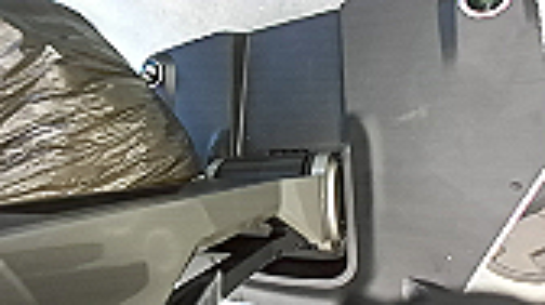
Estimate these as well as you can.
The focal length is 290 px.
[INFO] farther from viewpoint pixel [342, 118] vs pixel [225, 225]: Pixel [342, 118].
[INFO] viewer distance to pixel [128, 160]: 23.5 cm.
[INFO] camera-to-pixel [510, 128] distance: 32.6 cm.
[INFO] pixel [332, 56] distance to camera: 43.0 cm.
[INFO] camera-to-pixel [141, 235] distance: 15.0 cm.
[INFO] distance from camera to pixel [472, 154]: 34.0 cm.
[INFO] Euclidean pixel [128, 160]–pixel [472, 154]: 36.3 cm.
